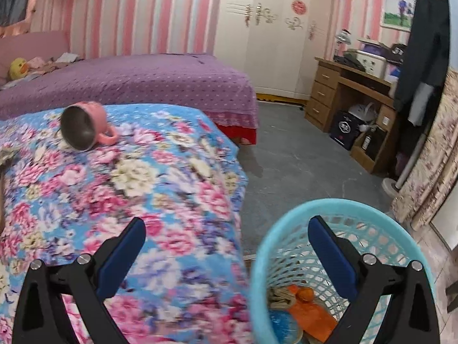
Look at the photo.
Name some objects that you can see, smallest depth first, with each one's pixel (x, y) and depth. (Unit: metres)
pink mug: [83, 125]; 0.274 m
wooden desk: [336, 87]; 1.637 m

